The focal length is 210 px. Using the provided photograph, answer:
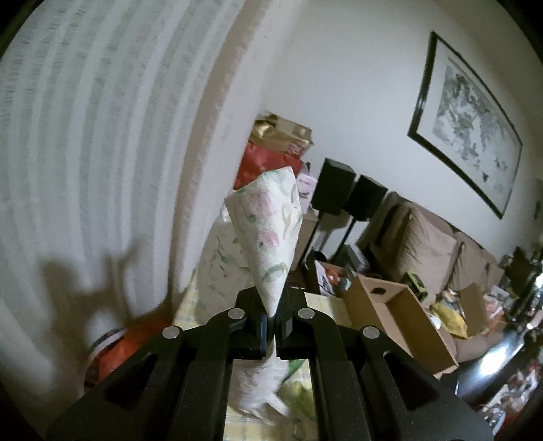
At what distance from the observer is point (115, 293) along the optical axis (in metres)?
0.33

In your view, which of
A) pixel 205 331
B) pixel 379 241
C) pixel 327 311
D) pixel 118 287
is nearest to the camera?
pixel 205 331

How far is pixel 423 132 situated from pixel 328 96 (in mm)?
675

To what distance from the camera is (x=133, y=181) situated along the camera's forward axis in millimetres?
266

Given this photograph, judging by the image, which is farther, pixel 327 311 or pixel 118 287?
pixel 327 311

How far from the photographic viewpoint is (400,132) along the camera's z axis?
1.01 m

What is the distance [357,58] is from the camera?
845 millimetres

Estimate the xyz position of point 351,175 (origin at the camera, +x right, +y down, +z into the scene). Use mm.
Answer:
(347, -188, 834)

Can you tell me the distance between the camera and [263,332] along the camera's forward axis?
0.07m

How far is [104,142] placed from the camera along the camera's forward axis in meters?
0.19

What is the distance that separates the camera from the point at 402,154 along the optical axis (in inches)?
41.70

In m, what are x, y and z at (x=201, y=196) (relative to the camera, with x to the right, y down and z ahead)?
(-0.121, -0.041, 0.360)

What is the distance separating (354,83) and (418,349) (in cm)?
123.6

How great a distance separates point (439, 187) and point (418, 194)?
213mm

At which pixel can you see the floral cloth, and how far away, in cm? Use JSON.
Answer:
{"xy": [272, 237], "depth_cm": 8.4}

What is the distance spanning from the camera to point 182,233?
0.37m

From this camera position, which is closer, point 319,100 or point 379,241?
point 319,100

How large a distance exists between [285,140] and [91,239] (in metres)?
0.67
